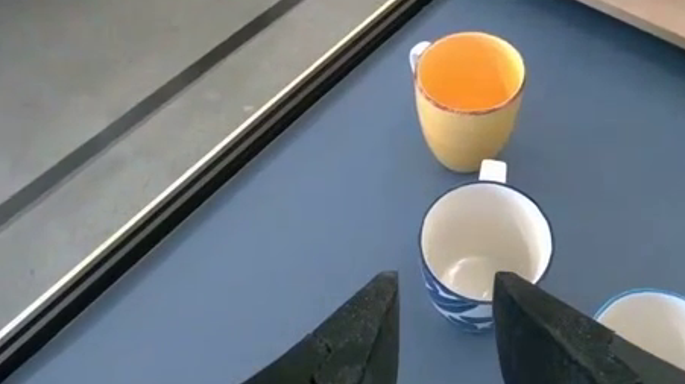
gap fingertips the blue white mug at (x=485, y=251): 28.1 cm
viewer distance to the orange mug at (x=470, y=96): 41.6 cm
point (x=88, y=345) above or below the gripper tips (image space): Below
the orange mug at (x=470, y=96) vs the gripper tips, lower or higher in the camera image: Higher
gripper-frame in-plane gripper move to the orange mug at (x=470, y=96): Right: 4.6 cm, up: 0.1 cm
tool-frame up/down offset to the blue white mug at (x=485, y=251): Down: 10.9 cm
